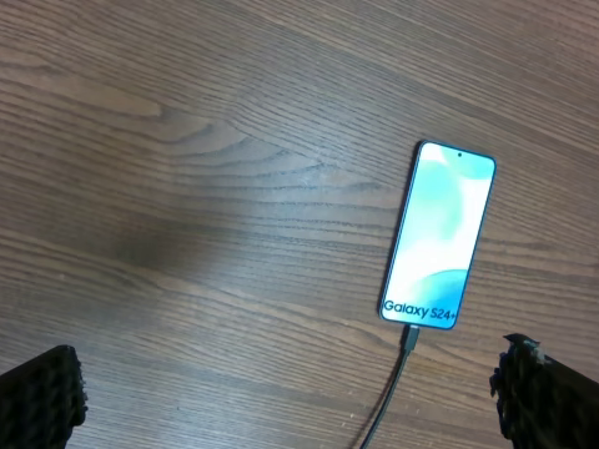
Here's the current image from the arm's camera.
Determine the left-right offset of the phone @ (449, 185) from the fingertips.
right 5.7 in

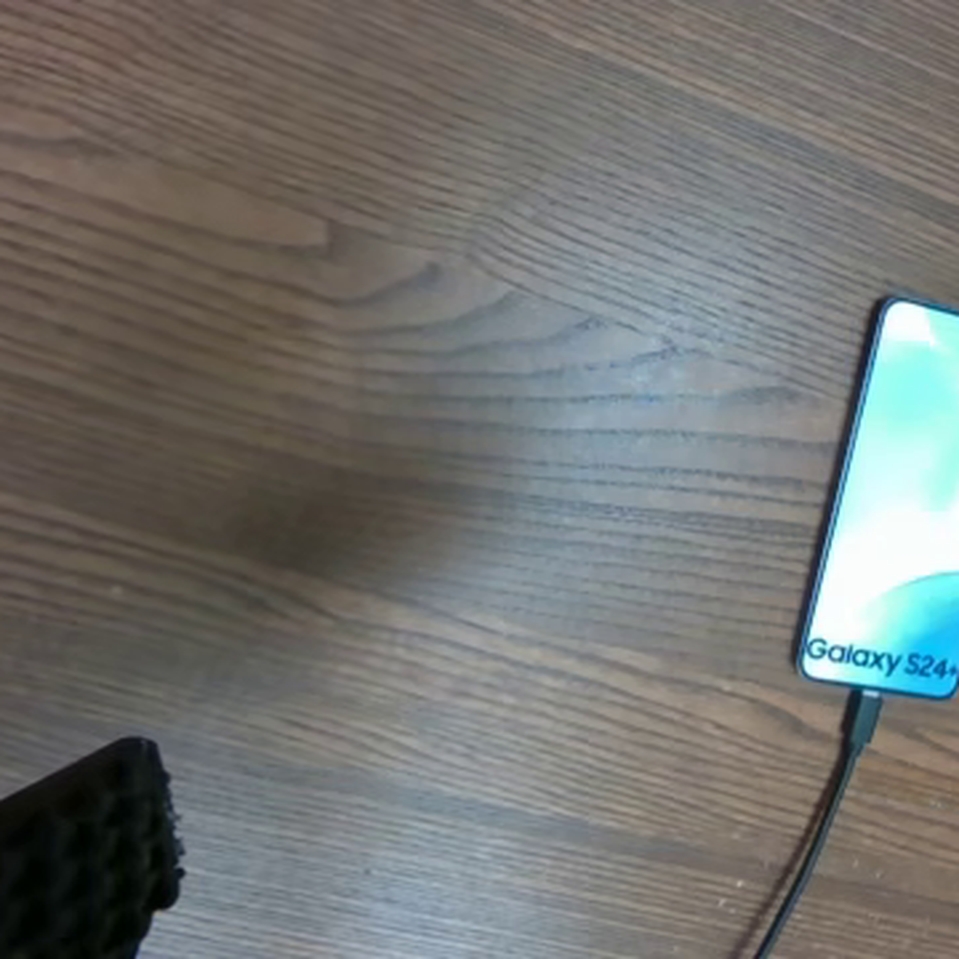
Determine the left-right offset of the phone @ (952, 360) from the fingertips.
right 5.6 in

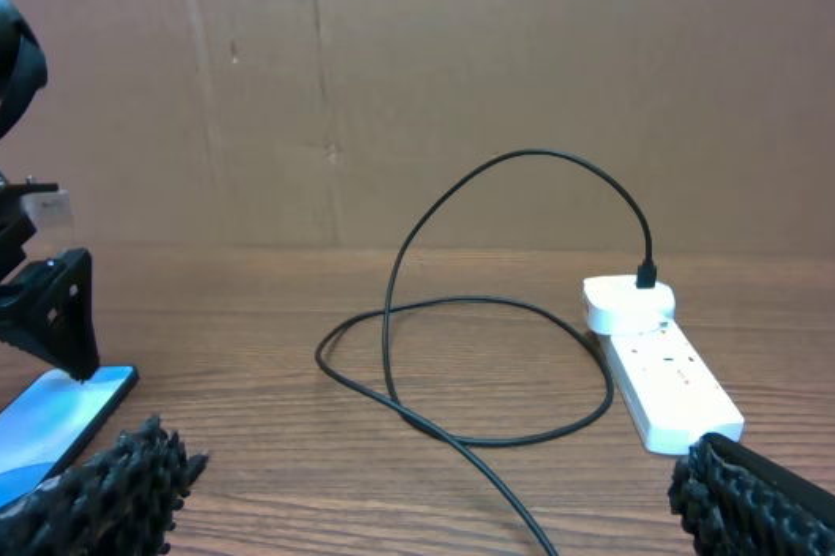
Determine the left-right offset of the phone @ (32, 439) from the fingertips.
left 11.0 in

